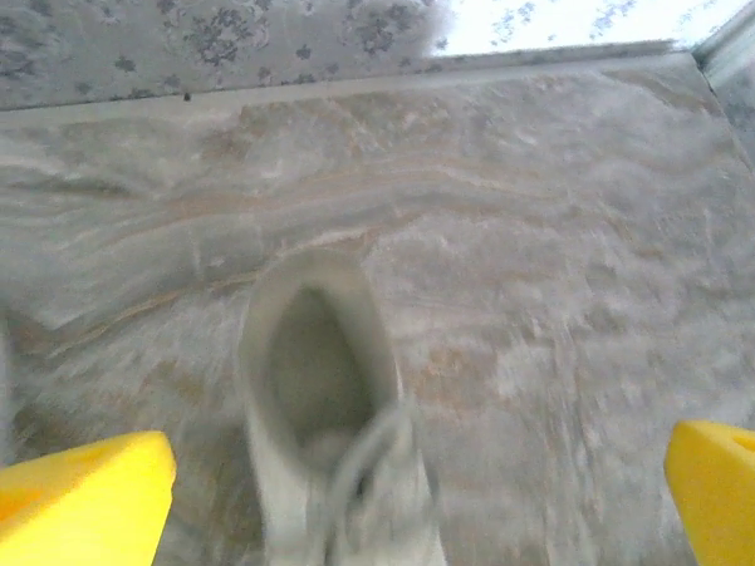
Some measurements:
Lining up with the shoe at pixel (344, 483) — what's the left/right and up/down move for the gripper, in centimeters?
left: 2.7 cm, then down: 8.5 cm
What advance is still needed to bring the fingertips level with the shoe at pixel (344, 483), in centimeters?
about 6.6 cm
